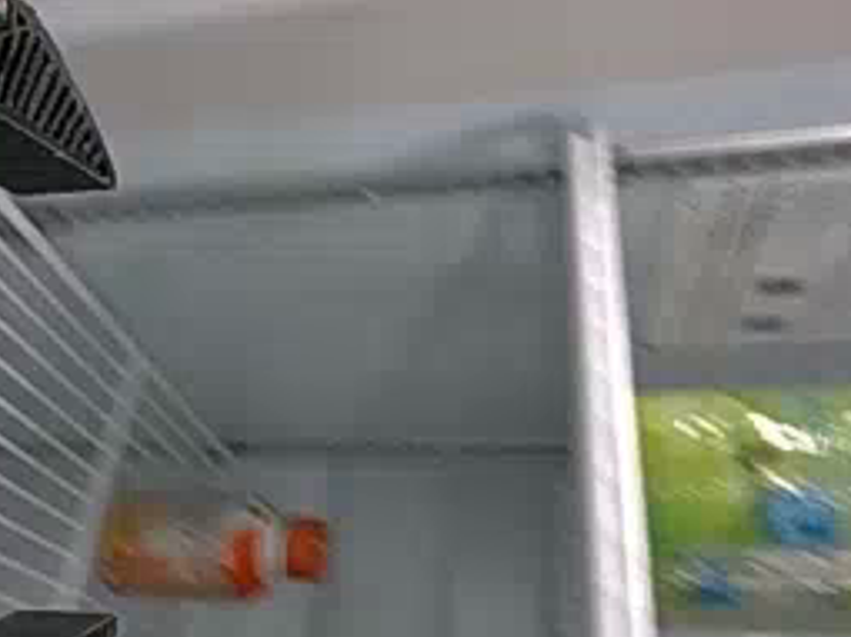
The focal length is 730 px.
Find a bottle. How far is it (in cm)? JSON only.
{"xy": [198, 541], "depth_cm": 40.4}
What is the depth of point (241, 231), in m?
0.376
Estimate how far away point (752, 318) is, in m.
0.397
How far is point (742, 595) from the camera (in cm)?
34.4
